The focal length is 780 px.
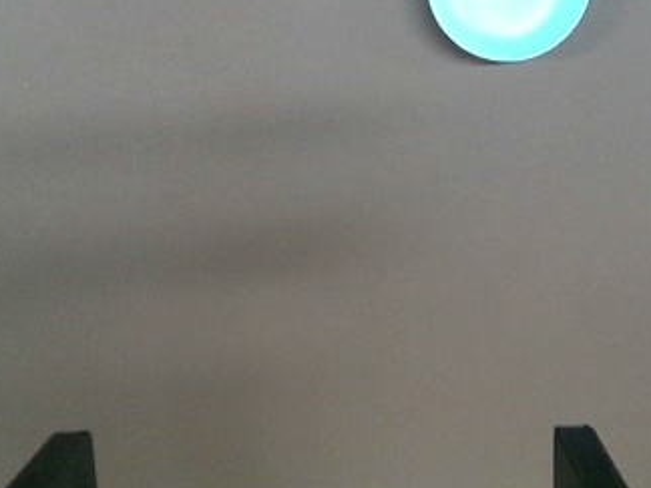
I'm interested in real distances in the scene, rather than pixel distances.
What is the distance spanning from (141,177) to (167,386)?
0.194 metres

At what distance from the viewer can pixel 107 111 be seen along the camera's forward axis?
0.653m

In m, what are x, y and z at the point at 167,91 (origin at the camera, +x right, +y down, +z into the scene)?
(-0.130, -0.127, 0.642)

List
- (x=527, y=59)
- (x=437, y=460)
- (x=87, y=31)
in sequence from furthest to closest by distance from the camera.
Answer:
1. (x=437, y=460)
2. (x=87, y=31)
3. (x=527, y=59)

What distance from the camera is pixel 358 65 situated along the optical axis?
617 millimetres

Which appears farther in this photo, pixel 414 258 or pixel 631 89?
pixel 414 258

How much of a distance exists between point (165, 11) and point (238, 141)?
120 millimetres

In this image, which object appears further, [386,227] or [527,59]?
[386,227]

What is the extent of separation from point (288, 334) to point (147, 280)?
132 mm

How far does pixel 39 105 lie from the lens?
65.8 cm

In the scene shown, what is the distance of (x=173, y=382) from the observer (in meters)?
0.728

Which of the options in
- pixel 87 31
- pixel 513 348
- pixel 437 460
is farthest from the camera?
pixel 437 460

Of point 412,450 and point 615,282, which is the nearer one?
point 615,282

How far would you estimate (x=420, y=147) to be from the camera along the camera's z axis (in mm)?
634

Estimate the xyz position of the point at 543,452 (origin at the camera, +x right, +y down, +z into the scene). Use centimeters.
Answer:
(19.7, 18.7, 71.1)

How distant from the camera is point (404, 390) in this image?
0.705 metres

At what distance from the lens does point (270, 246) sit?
676 millimetres

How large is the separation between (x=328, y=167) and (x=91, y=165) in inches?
7.96

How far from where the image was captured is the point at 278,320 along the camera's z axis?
0.697m

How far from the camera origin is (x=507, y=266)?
0.658 m

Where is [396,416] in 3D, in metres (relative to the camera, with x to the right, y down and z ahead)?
(0.065, 0.153, 0.715)

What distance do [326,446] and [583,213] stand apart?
1.025ft

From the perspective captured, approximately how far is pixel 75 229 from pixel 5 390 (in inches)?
6.88
